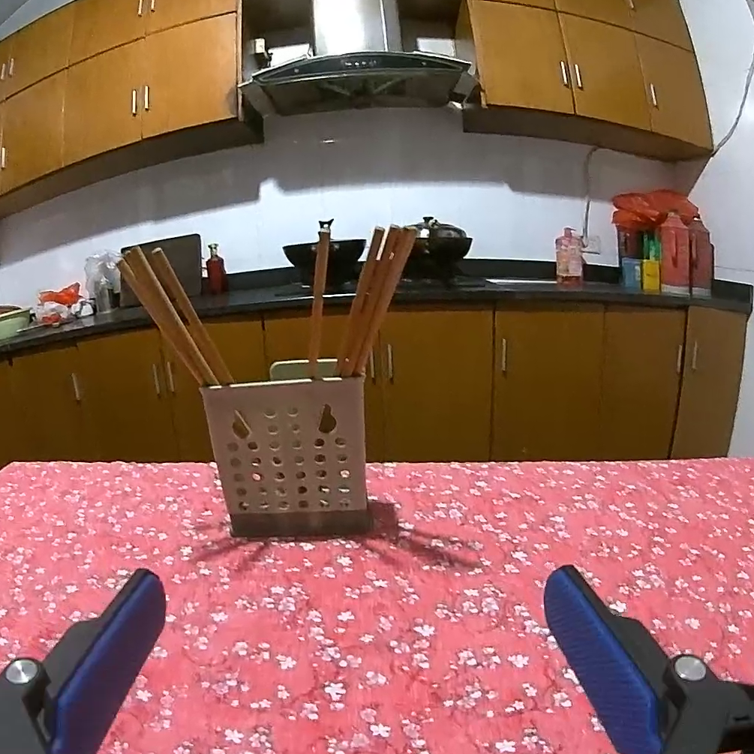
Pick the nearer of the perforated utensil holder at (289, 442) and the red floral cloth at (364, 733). the red floral cloth
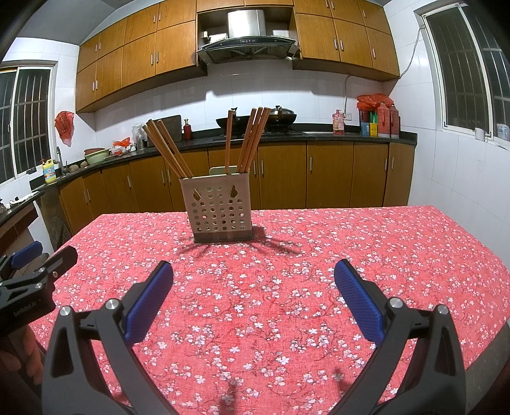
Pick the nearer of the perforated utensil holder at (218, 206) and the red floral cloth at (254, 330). the red floral cloth
